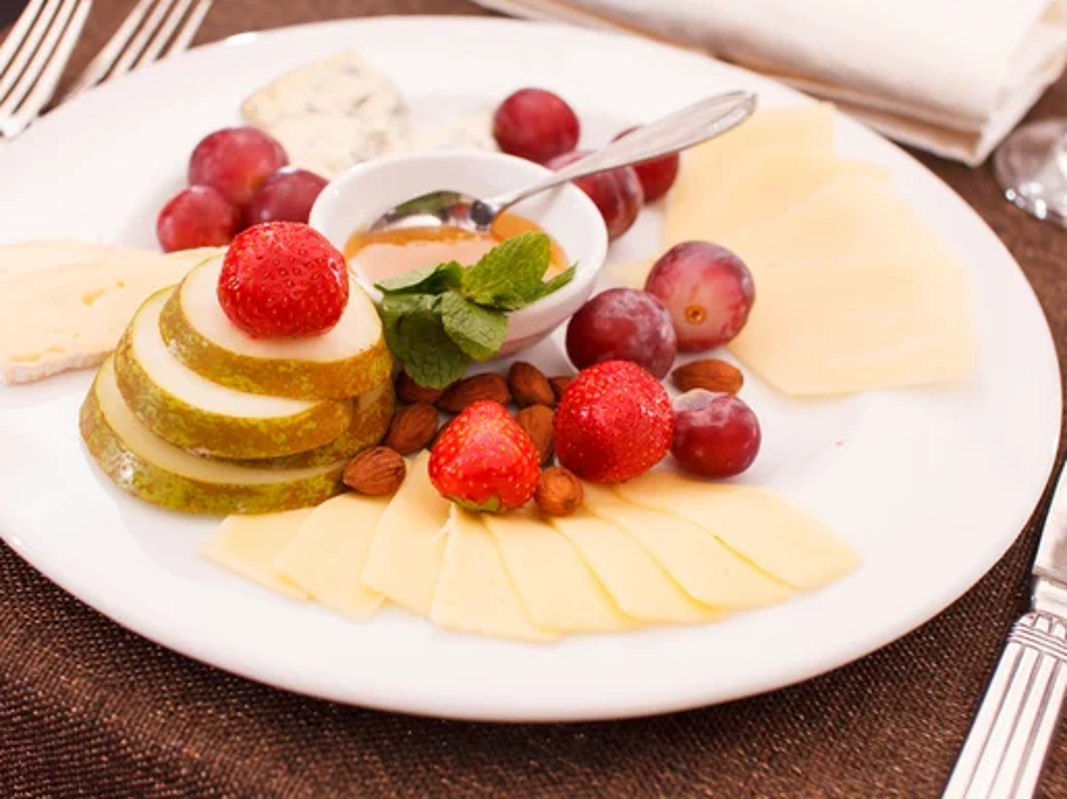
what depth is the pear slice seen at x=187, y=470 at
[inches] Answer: 16.5 inches.
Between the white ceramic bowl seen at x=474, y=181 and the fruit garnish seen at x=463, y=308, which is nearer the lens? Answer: The fruit garnish.
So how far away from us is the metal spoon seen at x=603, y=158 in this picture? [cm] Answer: 52.0 centimeters.
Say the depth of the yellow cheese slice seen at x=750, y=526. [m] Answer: 0.423 meters.
